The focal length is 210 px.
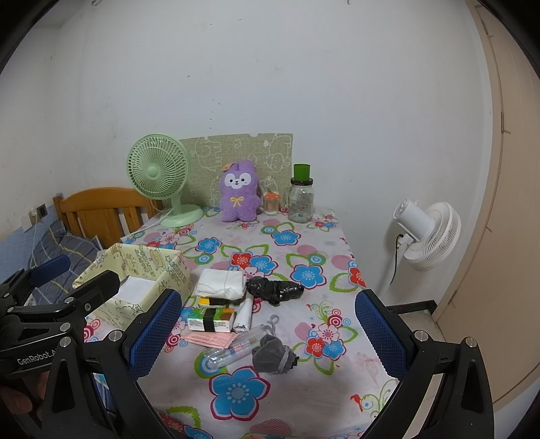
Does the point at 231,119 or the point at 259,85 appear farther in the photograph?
the point at 231,119

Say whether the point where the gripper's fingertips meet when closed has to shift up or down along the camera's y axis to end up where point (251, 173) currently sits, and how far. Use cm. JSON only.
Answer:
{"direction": "up", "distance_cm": 23.8}

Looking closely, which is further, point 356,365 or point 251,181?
point 251,181

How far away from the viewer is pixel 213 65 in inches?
22.21

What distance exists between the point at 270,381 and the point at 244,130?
2.415ft

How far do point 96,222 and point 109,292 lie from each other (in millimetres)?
1166

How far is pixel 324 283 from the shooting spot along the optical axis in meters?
0.423

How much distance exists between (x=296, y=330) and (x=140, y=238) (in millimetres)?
572

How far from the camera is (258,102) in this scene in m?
0.635

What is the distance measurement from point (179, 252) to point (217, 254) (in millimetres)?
170

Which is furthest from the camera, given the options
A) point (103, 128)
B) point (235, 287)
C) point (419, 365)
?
point (103, 128)

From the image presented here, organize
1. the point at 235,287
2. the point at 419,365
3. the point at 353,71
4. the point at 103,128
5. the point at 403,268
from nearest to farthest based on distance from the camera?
the point at 419,365
the point at 235,287
the point at 353,71
the point at 103,128
the point at 403,268

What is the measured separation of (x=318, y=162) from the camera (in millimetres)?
724

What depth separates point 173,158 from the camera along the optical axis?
540mm

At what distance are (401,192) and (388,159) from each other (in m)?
0.161

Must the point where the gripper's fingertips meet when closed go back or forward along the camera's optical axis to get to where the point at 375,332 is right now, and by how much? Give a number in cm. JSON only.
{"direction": "back", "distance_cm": 5.0}

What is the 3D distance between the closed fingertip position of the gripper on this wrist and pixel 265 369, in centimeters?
19.1

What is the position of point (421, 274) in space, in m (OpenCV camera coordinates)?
(0.882, 0.250, 0.943)

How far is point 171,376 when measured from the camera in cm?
23.3

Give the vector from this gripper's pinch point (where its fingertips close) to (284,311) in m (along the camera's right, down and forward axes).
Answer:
(0.028, 0.110, 0.232)

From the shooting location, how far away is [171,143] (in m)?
0.522

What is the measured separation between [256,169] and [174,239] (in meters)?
0.388

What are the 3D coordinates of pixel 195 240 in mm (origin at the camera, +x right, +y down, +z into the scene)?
(-214, 29, 590)

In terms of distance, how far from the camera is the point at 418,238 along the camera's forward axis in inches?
24.86

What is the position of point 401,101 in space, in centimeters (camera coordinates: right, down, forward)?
(51.5, -50.2, 56.4)

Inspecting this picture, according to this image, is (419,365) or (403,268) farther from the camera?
(403,268)

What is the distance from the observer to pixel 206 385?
22.8 centimetres
